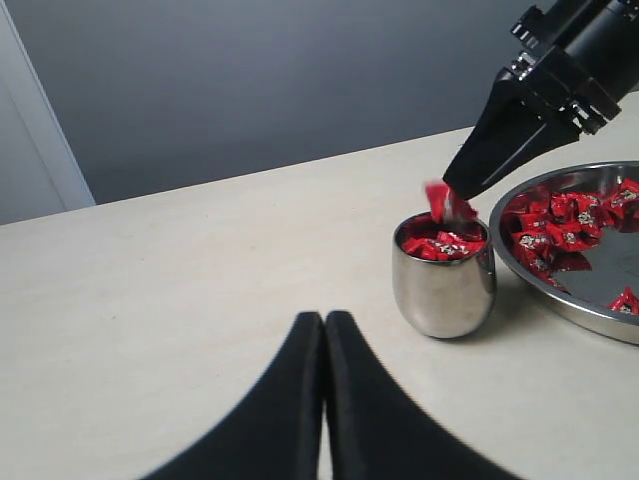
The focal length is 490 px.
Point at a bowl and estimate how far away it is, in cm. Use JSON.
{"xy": [574, 306], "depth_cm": 34.5}
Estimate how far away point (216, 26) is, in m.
0.847
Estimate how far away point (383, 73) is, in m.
0.946
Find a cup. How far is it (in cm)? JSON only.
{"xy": [444, 285], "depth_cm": 34.8}
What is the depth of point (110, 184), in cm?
95.4
